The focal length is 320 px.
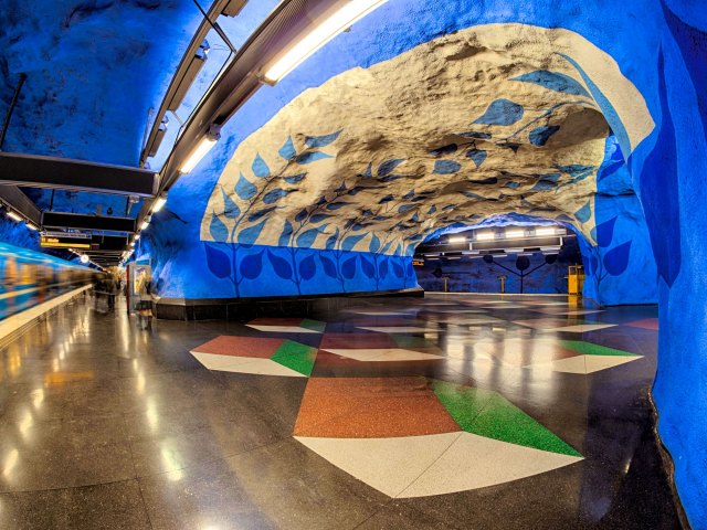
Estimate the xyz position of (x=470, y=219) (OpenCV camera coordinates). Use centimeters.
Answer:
(620, -244, 1722)

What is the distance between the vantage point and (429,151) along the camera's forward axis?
8781mm

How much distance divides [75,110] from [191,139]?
10.9 ft

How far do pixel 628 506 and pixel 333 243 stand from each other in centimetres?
1409

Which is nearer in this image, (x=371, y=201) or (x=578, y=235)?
(x=371, y=201)

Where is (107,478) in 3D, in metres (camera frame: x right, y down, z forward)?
(-1.49, 1.30, 1.96)

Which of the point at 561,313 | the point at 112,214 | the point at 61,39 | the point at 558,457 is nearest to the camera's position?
the point at 558,457

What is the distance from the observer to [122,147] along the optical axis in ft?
26.7

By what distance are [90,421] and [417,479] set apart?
2767 mm

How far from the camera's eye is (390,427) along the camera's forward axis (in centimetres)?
265

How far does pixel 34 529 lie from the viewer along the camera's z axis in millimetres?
1544

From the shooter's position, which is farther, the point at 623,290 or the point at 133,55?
the point at 623,290

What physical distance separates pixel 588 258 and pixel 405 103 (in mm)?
12741

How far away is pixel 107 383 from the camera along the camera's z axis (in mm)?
3791

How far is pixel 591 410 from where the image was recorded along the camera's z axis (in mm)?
2920

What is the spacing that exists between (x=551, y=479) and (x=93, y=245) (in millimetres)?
23595

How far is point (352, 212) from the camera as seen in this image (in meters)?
13.5

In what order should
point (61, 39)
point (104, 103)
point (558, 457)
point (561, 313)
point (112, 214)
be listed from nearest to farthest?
point (558, 457) < point (61, 39) < point (104, 103) < point (561, 313) < point (112, 214)

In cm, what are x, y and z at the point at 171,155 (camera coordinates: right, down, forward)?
(-383, -232, 682)

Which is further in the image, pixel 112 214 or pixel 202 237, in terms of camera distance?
pixel 112 214

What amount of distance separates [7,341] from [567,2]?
34.2 feet

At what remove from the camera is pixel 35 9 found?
4.04 m

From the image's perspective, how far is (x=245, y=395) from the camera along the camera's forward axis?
11.2 ft
